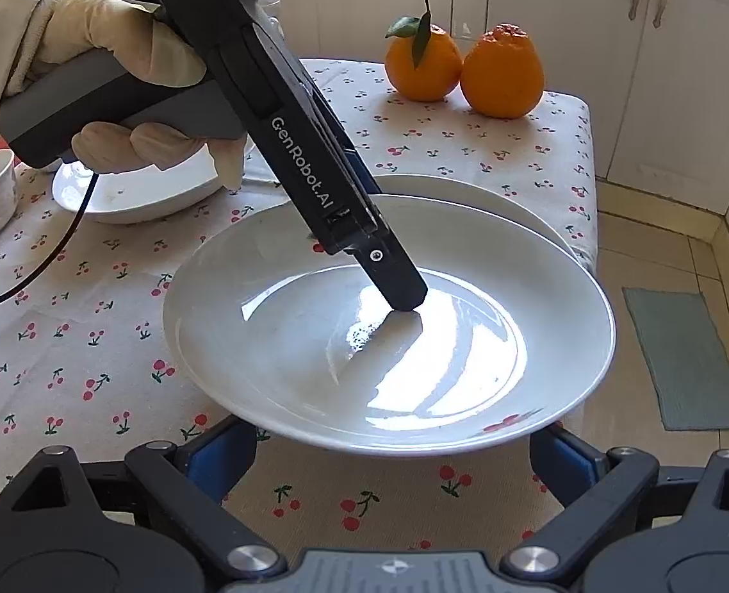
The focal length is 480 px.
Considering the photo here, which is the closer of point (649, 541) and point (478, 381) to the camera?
point (649, 541)

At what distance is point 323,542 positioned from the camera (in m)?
0.17

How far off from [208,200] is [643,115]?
1.09 metres

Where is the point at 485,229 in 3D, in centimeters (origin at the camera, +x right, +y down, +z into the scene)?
(5.2, -2.9, 19.9)

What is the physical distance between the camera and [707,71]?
0.82 meters

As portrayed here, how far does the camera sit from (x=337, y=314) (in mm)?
183

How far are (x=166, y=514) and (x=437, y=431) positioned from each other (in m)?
0.09

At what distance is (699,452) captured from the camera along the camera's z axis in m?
0.70

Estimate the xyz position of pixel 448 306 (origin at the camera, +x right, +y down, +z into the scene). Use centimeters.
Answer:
(3.3, 0.4, 18.4)

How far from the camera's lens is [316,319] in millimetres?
181

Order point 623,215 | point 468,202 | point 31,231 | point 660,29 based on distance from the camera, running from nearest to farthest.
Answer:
point 468,202, point 31,231, point 660,29, point 623,215

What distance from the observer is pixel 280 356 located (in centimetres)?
16.7

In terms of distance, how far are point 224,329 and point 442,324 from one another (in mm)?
80

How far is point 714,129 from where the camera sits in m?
0.90

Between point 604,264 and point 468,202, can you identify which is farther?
point 604,264

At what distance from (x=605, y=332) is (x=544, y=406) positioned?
0.112 feet

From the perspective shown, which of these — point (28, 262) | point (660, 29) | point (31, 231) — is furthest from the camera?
point (660, 29)

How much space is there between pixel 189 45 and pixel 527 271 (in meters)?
0.16

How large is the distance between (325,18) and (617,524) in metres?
1.33

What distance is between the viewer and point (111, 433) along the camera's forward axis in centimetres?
19.9

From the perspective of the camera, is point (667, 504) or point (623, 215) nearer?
point (667, 504)

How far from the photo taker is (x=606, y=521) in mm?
61

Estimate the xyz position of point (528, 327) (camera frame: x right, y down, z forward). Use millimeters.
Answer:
(61, 11, 171)
